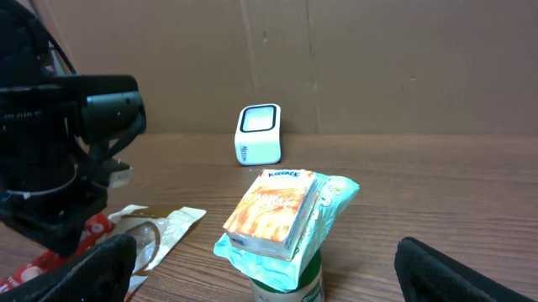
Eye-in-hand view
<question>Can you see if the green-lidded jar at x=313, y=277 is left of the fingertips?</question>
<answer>No</answer>
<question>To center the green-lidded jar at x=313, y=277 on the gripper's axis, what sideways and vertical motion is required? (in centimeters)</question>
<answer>Move the gripper 3.7 cm right and 11.4 cm down.</answer>
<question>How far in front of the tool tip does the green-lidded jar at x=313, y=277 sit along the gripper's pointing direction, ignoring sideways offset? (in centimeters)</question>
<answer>Around 8.5 cm forward.</answer>
